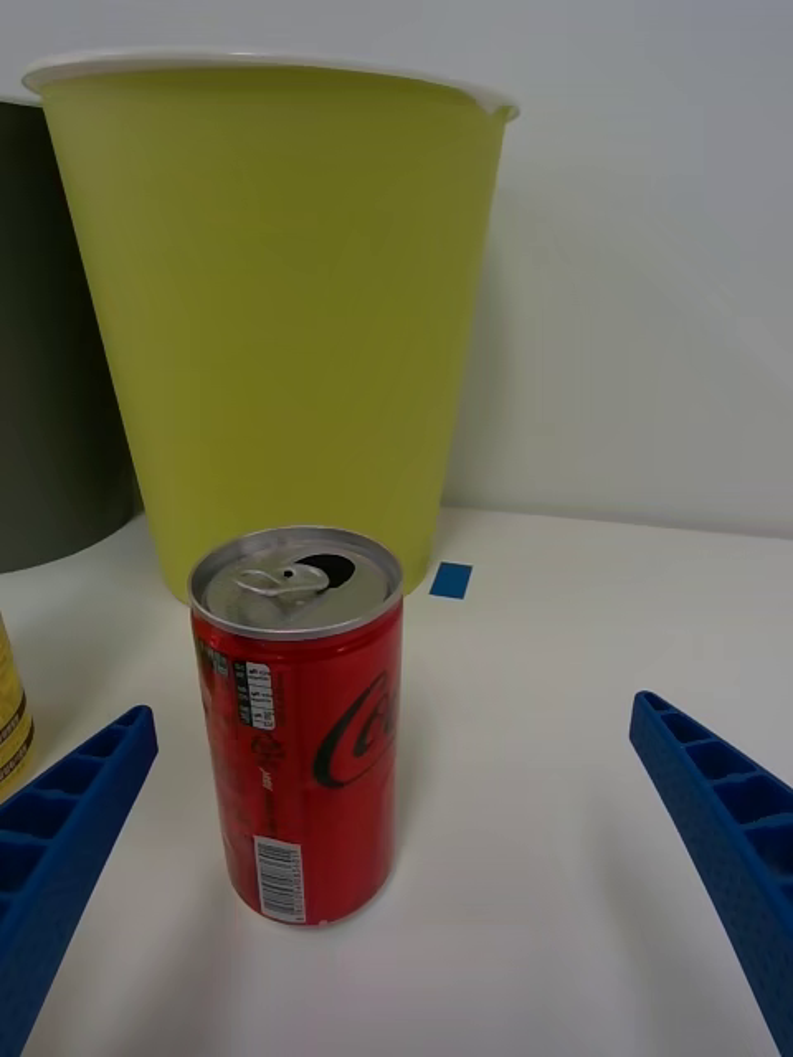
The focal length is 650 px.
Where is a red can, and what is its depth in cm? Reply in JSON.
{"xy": [298, 663], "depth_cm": 14.0}
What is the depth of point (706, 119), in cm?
33.5
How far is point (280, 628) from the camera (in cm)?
13.9
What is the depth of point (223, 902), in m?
0.190
